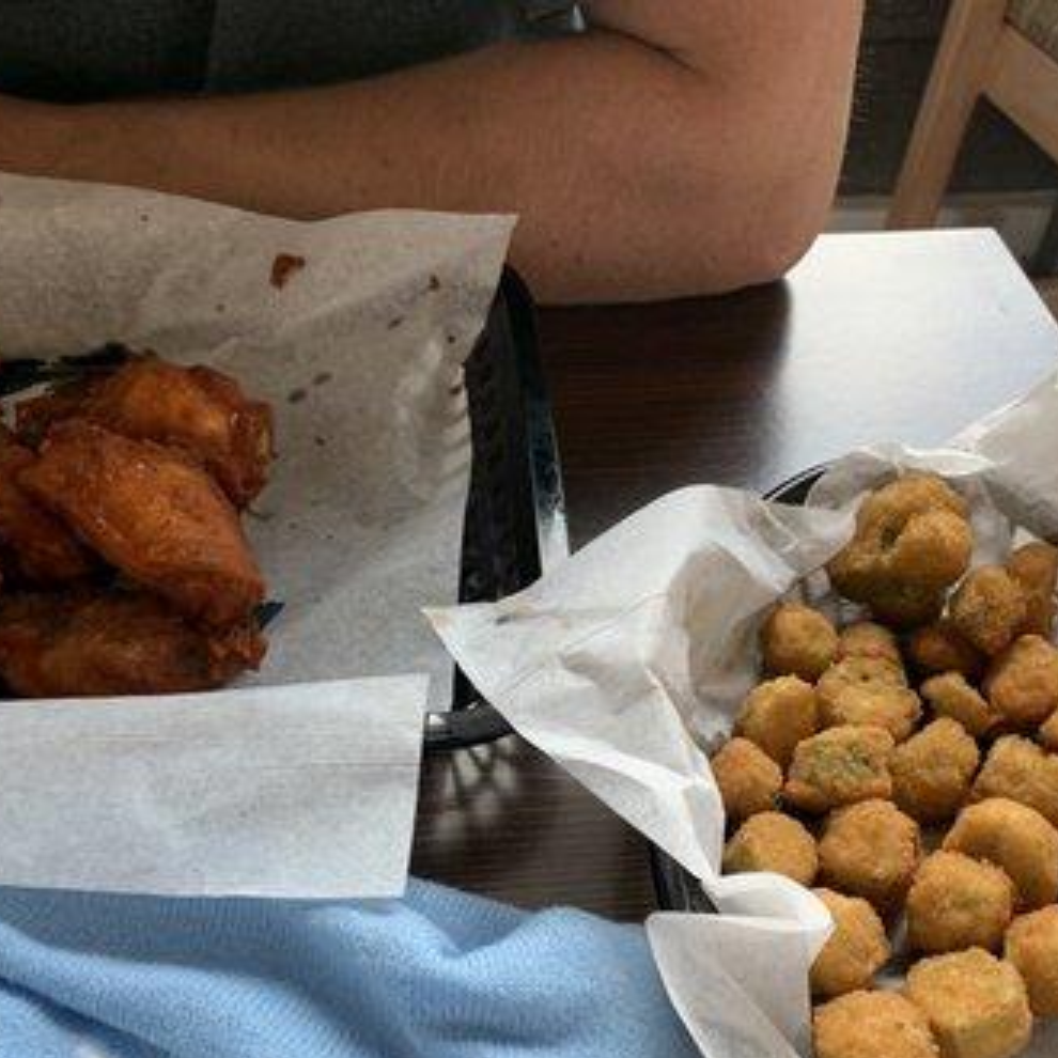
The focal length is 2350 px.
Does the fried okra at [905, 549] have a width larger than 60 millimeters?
no
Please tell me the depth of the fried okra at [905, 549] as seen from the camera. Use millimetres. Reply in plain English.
Roughly 641 millimeters from the viewpoint.
